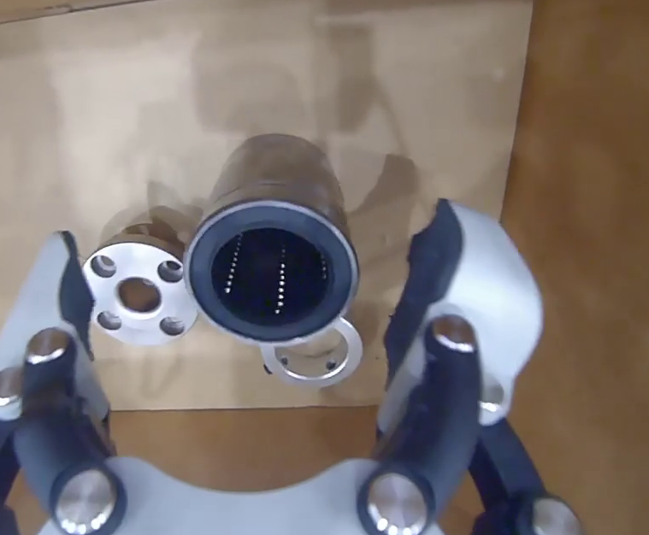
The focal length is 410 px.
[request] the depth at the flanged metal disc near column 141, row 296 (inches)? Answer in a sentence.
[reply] The distance from the camera to the flanged metal disc near column 141, row 296 comes out to 7.1 inches.
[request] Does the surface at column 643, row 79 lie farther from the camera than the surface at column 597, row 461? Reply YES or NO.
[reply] NO
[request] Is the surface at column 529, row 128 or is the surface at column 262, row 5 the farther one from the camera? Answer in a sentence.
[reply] For the surface at column 529, row 128 versus the surface at column 262, row 5, the deeper object is the surface at column 529, row 128.
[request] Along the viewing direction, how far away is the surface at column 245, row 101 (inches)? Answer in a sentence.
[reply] The surface at column 245, row 101 lies at roughly 6.1 inches from the camera.
